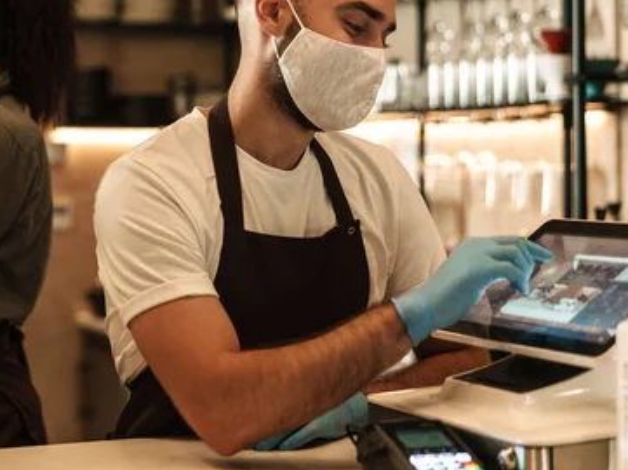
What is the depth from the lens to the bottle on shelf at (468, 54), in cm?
419.5
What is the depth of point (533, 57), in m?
3.863
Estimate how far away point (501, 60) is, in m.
4.051
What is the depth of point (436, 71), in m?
4.371
